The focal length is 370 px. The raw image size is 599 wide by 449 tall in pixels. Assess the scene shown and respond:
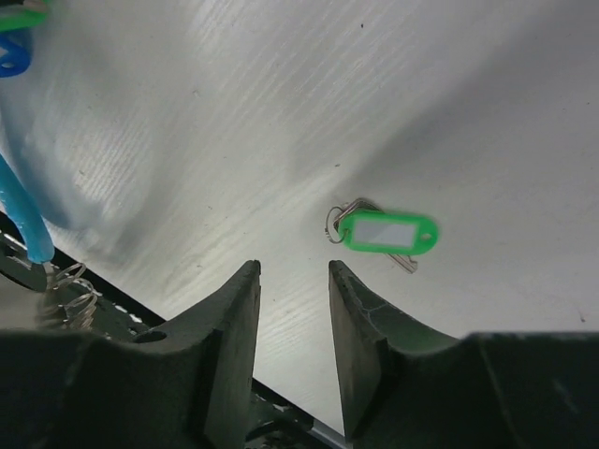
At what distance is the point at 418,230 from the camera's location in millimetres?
180

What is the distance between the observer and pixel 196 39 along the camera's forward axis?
0.481ft

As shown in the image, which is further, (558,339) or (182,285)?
(182,285)

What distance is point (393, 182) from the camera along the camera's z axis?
16.9 cm

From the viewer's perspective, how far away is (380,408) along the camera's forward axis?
0.199ft

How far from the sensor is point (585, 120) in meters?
0.140

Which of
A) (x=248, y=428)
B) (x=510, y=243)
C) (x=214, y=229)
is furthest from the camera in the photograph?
(x=214, y=229)

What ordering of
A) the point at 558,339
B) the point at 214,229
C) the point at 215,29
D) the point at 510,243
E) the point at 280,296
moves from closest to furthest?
1. the point at 558,339
2. the point at 215,29
3. the point at 510,243
4. the point at 214,229
5. the point at 280,296

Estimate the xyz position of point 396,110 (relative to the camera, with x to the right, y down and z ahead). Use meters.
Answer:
(0.040, -0.047, 0.150)

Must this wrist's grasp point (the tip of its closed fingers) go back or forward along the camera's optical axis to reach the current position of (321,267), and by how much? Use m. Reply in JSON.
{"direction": "forward", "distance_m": 0.056}

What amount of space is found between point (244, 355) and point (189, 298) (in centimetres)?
15.8

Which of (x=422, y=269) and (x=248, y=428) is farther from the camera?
(x=422, y=269)

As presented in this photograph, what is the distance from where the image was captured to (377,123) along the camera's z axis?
0.154 meters

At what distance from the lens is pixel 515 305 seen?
0.649 feet

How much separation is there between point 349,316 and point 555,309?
165 millimetres

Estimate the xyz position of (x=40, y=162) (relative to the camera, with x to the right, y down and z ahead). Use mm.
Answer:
(-140, -34, 195)

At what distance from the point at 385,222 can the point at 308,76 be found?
0.078 m

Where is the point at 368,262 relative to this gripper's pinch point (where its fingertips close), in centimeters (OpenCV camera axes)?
(3.9, 0.3, 4.8)

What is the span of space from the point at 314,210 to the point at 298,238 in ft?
0.066

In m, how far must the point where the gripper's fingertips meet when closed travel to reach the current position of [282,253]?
0.056

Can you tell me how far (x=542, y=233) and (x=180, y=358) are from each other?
0.180 m

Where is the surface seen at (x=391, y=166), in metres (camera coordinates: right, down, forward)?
(0.041, -0.026, 0.164)

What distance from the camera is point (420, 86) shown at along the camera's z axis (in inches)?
5.63

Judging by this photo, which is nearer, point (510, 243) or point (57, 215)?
point (510, 243)

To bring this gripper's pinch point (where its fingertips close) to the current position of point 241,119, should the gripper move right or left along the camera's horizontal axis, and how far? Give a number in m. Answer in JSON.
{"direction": "left", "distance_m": 0.024}

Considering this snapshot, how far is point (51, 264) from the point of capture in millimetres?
241

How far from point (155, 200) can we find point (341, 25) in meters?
0.128
